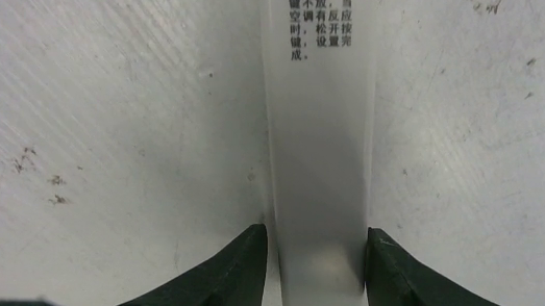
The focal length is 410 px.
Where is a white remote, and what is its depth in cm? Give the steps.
Pixel: (319, 93)
Endpoints: (269, 138), (370, 139)
Apparent span = √((370 − 269)² + (139 − 138)²) = 101 px
Real span ≈ 2.8 cm
Depth = focal length × real span / apparent span = 410 × 2.8 / 101 = 11.4 cm
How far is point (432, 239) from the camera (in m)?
0.164
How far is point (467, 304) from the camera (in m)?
0.077
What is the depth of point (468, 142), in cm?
14.5
